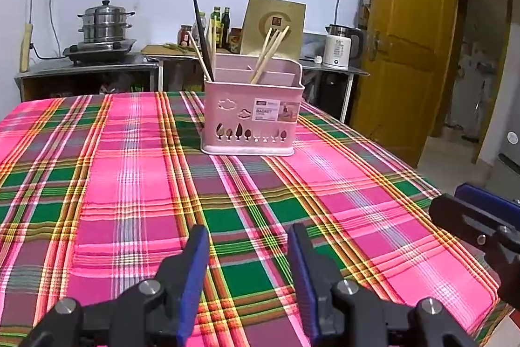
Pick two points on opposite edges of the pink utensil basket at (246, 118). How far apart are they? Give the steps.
Real size ≈ 14.1 cm
Edges: (204, 103), (299, 109)
Size in the image = √((299 - 204)² + (109 - 103)²) = 95 px
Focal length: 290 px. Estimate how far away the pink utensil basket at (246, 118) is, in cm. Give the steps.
Depth = focal length × real size / size in the image = 290 × 14.1 / 95 = 43.0 cm
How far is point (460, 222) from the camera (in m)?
0.116
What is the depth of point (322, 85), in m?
1.824
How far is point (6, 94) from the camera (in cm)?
93.9
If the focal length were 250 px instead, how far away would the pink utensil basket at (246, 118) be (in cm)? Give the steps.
Depth = focal length × real size / size in the image = 250 × 14.1 / 95 = 37.1 cm
